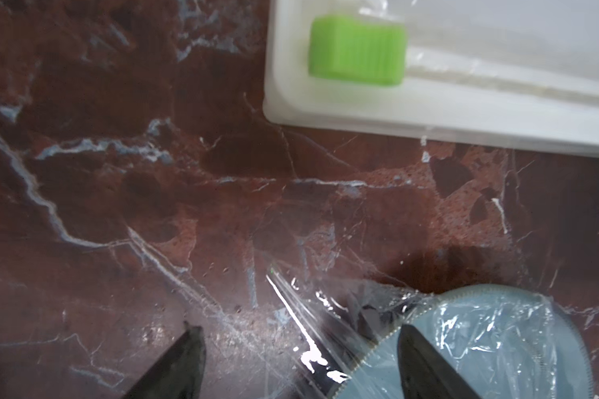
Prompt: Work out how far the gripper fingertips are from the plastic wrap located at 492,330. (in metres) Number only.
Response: 0.152

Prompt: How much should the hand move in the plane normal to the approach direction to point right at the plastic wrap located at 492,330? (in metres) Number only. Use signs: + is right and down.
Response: 0.125, 0.068

